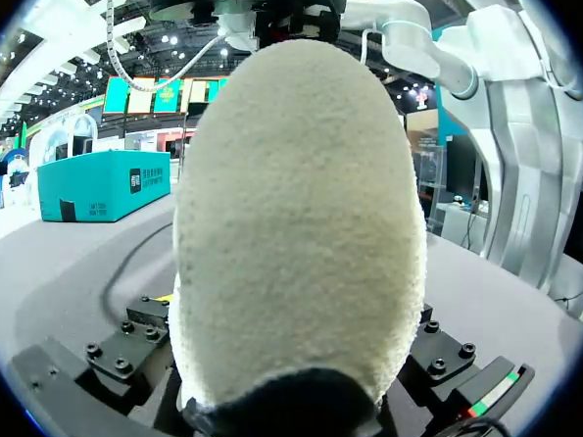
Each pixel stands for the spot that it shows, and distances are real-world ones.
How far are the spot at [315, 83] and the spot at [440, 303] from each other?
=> about 19.6 cm
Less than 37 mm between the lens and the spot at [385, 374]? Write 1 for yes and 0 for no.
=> 0
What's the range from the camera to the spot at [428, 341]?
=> about 6.2 cm
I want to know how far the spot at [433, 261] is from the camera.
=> about 23.0 cm
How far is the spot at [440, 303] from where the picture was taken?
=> about 14.2 cm
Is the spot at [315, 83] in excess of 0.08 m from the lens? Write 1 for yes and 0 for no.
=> 0
